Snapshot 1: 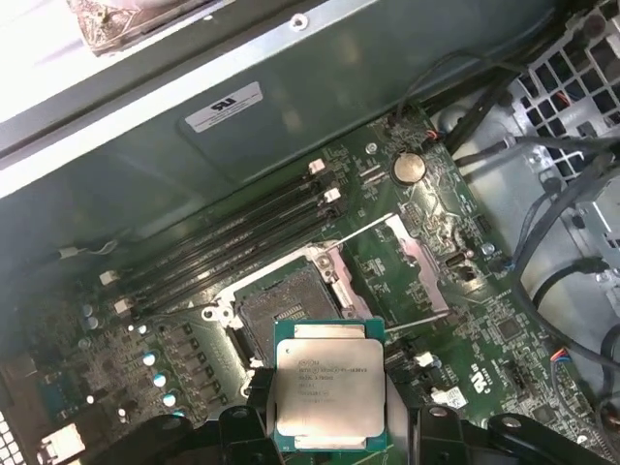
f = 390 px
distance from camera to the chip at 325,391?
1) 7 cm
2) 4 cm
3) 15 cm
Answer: 3
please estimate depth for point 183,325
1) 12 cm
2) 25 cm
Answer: 2
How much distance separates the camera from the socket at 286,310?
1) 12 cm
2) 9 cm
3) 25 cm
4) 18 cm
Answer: 3
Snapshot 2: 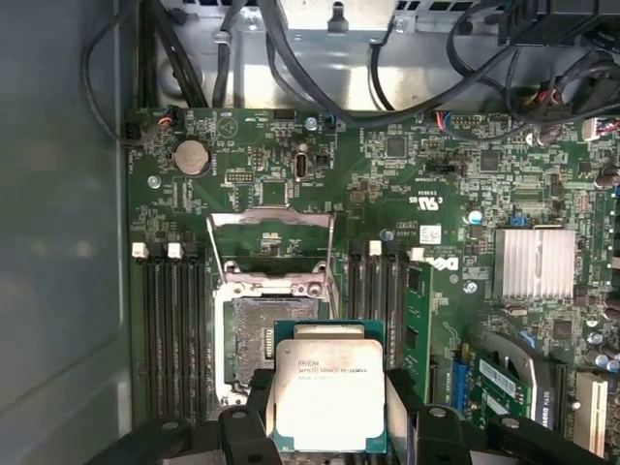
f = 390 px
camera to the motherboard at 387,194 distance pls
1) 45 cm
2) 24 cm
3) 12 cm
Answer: 2
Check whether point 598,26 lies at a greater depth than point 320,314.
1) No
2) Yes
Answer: 1
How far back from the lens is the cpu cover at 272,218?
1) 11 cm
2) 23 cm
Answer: 2
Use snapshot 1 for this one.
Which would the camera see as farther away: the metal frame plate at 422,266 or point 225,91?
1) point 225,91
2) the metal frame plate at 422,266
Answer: 2
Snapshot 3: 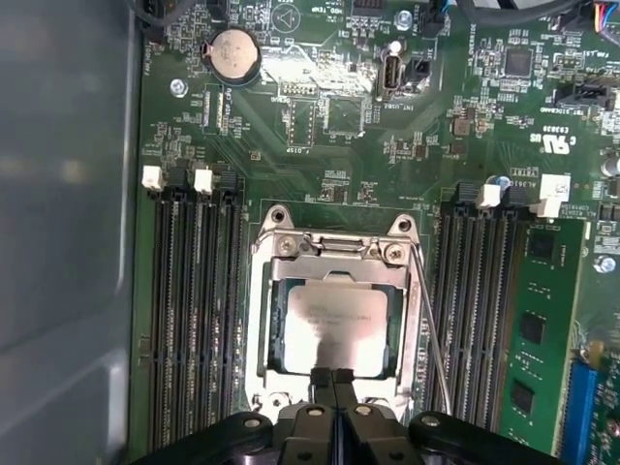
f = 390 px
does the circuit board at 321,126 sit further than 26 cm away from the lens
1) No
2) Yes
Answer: 1
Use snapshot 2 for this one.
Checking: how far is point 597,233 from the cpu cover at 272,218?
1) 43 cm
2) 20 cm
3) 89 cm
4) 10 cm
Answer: 2
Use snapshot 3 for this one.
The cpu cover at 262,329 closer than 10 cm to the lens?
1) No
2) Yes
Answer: 1
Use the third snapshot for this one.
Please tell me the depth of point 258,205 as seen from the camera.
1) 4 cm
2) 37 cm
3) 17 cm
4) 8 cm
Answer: 3
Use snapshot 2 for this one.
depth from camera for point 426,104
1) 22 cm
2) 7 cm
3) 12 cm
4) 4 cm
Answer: 1
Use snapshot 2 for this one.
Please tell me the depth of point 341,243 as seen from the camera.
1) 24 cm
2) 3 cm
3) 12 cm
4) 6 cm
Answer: 1
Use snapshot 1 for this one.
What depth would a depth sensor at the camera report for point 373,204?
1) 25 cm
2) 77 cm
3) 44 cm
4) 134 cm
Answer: 1
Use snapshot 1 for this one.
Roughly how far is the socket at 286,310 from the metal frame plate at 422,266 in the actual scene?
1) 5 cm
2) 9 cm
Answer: 2
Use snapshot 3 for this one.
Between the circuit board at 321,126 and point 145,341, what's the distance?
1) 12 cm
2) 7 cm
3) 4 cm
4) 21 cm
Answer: 1
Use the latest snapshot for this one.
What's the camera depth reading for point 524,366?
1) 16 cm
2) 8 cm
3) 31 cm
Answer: 1
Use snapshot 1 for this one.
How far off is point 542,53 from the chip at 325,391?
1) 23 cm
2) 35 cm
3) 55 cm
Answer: 1
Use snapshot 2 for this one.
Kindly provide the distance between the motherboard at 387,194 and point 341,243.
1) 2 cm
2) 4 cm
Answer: 2
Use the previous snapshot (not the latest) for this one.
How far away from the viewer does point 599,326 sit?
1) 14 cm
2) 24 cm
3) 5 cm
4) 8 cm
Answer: 2
